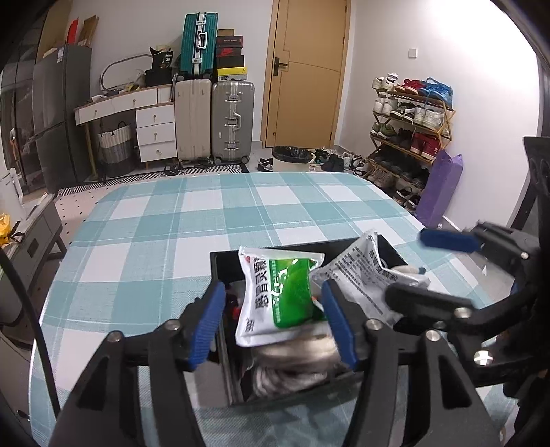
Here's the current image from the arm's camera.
The surface at x=123, y=215 and the surface at x=391, y=184: how much farther off is the second one?
around 1.24 m

Is the surface at x=178, y=59 or is the surface at x=338, y=58 the farther one from the camera?
the surface at x=338, y=58

How much distance separates the camera from the surface at x=384, y=146?
around 1.58 m

How far is the surface at x=123, y=215 to the surface at x=375, y=164?
around 1.79 m

For this image, determine the depth of the surface at x=375, y=164.
around 1.59 m

Estimate the distance from the camera to the surface at x=375, y=76.
around 1.53 m

Kindly provide the distance between the surface at x=375, y=76 and the surface at x=384, y=146.
around 0.80 m

